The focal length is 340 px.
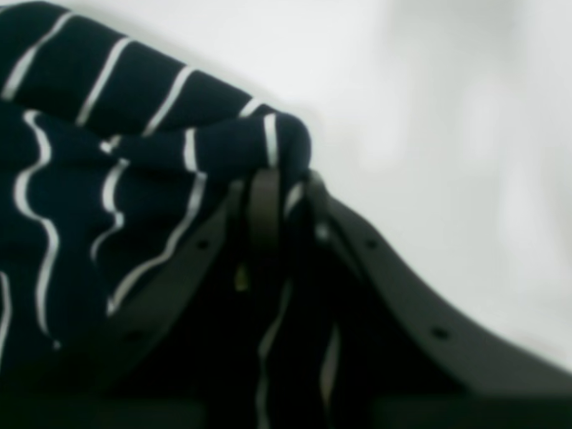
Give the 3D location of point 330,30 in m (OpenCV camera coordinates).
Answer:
(0.016, -0.064, 0.119)

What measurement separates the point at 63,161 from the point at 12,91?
0.039 metres

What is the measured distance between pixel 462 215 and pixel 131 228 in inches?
4.52

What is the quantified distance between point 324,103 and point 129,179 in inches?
3.00

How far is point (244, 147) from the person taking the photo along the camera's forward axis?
0.375 feet

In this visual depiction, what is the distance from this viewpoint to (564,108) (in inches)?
3.98

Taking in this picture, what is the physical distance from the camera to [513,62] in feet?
0.346

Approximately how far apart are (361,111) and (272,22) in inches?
1.87

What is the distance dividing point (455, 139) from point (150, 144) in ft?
0.343

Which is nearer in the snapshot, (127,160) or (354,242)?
(354,242)

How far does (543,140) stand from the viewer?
0.335ft

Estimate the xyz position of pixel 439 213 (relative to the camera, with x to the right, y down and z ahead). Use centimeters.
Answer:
(4.8, 0.0, 10.7)

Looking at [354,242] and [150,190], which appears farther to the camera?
[150,190]

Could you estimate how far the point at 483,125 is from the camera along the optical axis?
0.348ft

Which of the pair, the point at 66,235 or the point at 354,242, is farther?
the point at 66,235

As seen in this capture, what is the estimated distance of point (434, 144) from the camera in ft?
0.357

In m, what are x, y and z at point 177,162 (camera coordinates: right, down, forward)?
(-0.039, -0.018, 0.122)

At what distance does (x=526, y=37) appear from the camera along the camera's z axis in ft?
0.344

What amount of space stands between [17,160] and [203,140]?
8.0 cm

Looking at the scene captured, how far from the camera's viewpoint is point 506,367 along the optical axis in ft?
0.168

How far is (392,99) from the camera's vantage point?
0.113 metres
